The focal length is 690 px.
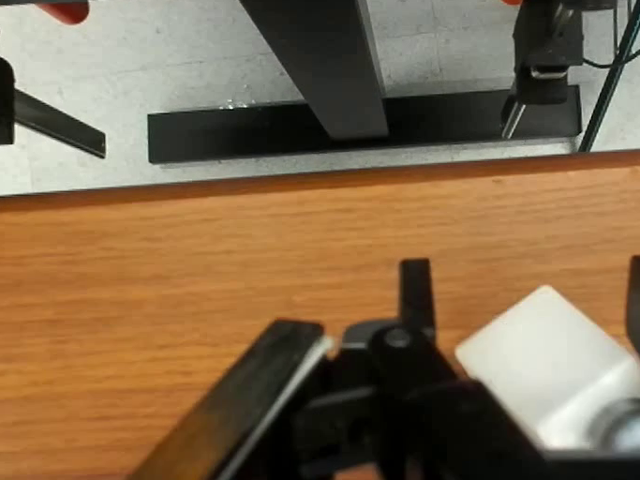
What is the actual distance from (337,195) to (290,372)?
124mm

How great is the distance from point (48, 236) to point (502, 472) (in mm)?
201

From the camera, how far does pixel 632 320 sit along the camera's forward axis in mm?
160

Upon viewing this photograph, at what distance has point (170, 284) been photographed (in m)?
0.24

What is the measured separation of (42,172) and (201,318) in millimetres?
909

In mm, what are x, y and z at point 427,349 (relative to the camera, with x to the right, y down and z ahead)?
(19, 19, 120)

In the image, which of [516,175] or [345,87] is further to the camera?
[345,87]

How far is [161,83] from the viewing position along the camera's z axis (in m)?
1.04

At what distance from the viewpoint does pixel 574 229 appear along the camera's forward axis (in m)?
0.22

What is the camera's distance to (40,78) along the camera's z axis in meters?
1.07

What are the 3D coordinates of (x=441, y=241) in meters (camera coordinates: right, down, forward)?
(0.041, 0.000, 0.225)

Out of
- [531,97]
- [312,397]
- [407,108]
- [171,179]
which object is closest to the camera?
[312,397]

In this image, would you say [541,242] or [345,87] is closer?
[541,242]

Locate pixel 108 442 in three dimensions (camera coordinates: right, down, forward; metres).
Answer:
(-0.068, 0.066, 0.239)

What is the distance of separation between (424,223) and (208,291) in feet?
0.25

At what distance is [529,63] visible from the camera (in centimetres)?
27.6

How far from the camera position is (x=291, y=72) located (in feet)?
2.08

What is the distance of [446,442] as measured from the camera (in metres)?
0.09

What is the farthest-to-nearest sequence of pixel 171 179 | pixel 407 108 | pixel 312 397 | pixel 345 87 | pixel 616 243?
pixel 171 179, pixel 407 108, pixel 345 87, pixel 616 243, pixel 312 397

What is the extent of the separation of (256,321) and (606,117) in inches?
33.90

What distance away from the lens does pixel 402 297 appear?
0.466 feet

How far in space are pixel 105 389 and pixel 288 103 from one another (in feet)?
2.52

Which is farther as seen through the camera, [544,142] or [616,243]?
[544,142]
